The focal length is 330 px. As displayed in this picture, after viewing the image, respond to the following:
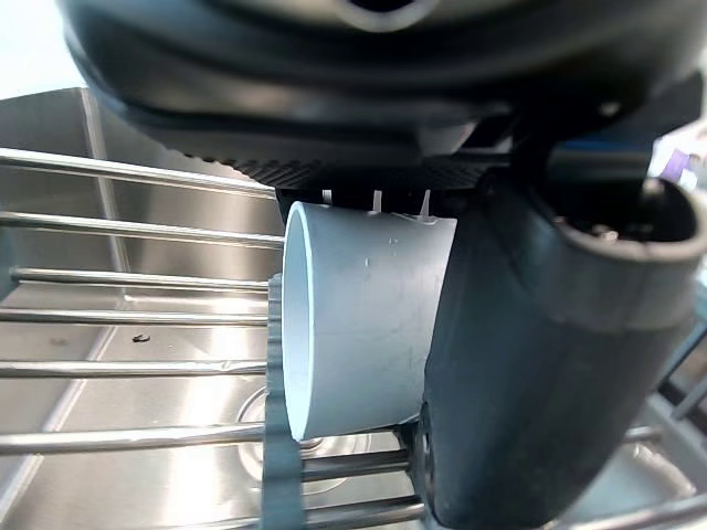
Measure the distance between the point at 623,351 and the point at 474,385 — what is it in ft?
0.072

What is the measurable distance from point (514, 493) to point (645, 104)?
66 mm

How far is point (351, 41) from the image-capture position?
3.9 cm

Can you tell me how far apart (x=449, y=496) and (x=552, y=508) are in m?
0.020

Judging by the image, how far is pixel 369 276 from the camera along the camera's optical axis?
0.081 meters

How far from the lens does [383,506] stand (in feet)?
0.272

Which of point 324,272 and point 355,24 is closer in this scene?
point 355,24

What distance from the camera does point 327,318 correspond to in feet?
0.254

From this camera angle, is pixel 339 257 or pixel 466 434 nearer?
pixel 466 434

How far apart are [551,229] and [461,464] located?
46 mm

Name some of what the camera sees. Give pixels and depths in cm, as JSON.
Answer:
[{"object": "cup", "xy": [354, 321], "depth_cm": 7.9}]

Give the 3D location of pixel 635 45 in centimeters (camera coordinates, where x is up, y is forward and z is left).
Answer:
(2.7, 3.8, -3.1)

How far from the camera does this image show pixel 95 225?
212 mm

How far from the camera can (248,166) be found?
0.202 ft

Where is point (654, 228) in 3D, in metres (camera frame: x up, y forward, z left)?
(0.008, 0.046, -0.040)

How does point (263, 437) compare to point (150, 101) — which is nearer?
point (150, 101)

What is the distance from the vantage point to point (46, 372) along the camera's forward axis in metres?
0.161

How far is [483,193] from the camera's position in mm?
53
